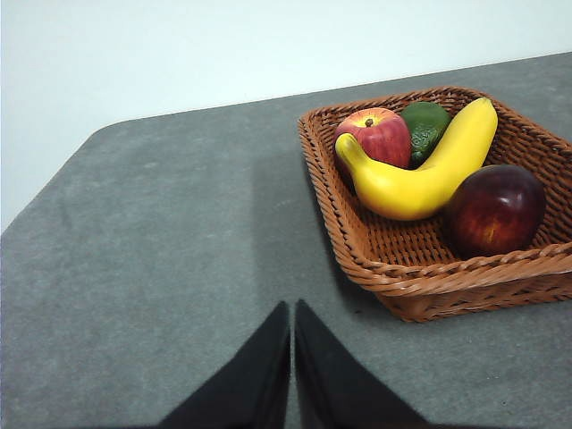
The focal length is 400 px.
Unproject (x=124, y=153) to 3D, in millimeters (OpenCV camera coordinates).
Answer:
(-239, -88, 581)

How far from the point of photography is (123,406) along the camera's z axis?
237 millimetres

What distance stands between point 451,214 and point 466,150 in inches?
3.07

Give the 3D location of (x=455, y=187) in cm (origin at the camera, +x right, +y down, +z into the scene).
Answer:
(12.6, -2.1, 31.5)

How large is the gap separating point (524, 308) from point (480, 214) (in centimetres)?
6.6

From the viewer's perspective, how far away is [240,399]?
0.073 metres

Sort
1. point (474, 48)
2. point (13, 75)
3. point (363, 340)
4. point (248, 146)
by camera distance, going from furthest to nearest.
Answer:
point (474, 48), point (13, 75), point (248, 146), point (363, 340)

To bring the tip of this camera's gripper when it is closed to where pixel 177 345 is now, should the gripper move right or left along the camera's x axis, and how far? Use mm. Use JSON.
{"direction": "left", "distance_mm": 77}

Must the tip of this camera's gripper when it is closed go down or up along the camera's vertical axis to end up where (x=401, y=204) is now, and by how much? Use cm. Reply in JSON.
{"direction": "up", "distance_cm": 3.8}

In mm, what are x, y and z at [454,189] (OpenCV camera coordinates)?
(125, -19, 315)

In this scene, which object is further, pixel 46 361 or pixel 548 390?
pixel 46 361

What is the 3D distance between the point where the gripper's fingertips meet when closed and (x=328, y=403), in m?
0.052

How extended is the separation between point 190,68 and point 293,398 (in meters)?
0.573

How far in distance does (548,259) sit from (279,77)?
560 mm

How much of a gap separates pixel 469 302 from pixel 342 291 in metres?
0.085

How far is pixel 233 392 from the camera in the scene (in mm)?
75

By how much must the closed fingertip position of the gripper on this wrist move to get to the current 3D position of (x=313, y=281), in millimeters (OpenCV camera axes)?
(14, 21, 182)

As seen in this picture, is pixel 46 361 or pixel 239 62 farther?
pixel 239 62

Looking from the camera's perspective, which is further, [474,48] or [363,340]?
[474,48]

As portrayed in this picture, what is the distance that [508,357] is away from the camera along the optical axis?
0.233 meters

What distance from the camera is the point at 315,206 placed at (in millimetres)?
395

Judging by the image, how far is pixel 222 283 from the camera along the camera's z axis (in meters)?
0.316

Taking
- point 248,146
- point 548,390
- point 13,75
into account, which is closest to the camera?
point 548,390

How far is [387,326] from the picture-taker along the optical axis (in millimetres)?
261

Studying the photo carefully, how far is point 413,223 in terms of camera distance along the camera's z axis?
33.3 cm

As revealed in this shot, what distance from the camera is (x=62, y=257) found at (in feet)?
1.225

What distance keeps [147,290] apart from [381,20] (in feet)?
1.842
